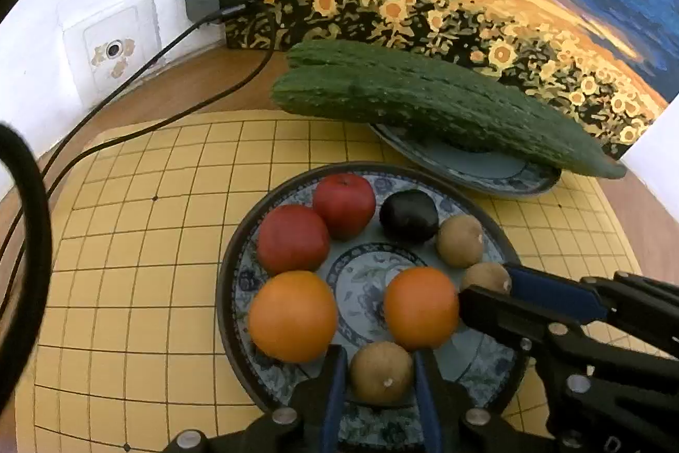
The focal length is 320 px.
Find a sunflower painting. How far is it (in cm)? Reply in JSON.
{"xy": [488, 37], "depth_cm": 22.2}
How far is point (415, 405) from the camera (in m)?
0.13
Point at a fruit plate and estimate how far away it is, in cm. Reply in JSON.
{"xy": [493, 173], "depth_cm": 20.7}
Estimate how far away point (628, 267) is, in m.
0.21
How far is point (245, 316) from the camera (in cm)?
12.4
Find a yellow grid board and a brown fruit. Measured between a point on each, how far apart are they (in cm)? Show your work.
Yellow grid board: at (127, 368), depth ≈ 10.8 cm
Brown fruit: at (459, 243), depth ≈ 14.6 cm
Difference across the image ≈ 16.4 cm
Depth difference = 14.6 − 10.8 = 3.8 cm
Straight-line distance = √(difference across the image² + depth difference²) = √(16.4² + 3.8²) = 16.8 cm
